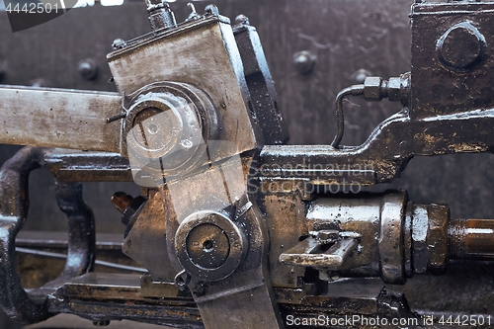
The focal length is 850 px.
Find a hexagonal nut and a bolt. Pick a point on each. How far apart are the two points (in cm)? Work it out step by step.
Hexagonal nut: pixel (438, 238), depth ≈ 128.5 cm
Bolt: pixel (460, 46), depth ≈ 122.6 cm
Offset in the image plane ≈ 28.3 cm
Depth offset = 128.5 − 122.6 = 5.9 cm
Straight-line distance = √(offset in the image plane² + depth offset²) = √(28.3² + 5.9²) = 28.9 cm
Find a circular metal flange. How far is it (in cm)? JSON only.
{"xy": [169, 127], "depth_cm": 127.8}
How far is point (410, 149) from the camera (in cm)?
128.1
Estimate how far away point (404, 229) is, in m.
1.289
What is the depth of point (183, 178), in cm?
134.0
